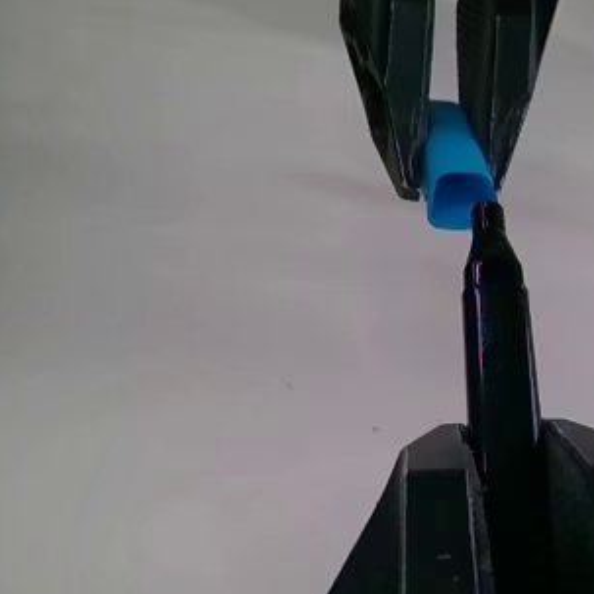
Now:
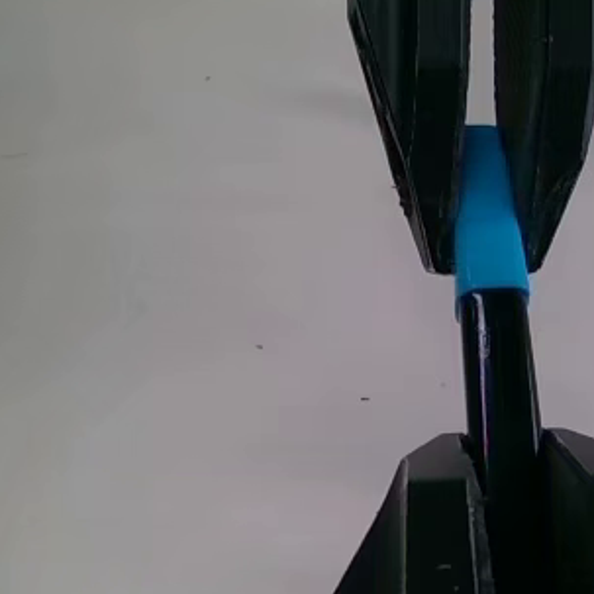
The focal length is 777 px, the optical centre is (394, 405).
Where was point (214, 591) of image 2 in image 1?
[253, 580]
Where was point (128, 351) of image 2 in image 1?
[182, 388]
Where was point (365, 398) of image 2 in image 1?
[376, 432]
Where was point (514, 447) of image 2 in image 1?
on the gripper
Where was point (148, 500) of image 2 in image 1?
[199, 506]
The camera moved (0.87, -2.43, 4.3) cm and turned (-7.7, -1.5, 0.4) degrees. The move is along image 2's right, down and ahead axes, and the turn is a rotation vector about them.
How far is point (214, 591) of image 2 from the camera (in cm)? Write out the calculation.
In image 1: (253, 580)
Lens distortion: small
Corrected for the turn = (253, 580) rotated by (7.7, 1.5, -0.4) degrees = (277, 473)
Disparity in y = 473 − 591 = -118 px
Pixels from centre = 473 − 405 = 68 px
Depth = (focal length × move down − pixels from centre × move ahead) / disparity = (777 × (-2.43) − 68 × 4.3) / (-118) = (-1888.11 − 292.4) / (-118) = -2180.51 / (-118) = 18.5 cm
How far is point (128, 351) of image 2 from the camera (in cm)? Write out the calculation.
In image 1: (182, 388)
Lens distortion: small
Corrected for the turn = (182, 388) rotated by (7.7, 1.5, -0.4) degrees = (201, 284)
Disparity in x = 201 − 128 = 73 px
Pixels from centre = 201 − 394 = -193 px
Depth = (focal length × move right − pixels from centre × move ahead) / disparity = (777 × 0.87 − (-193) × 4.3) / 73 = (675.99 − (-829.9)) / 73 = 1505.89 / 73 = 20.6 cm
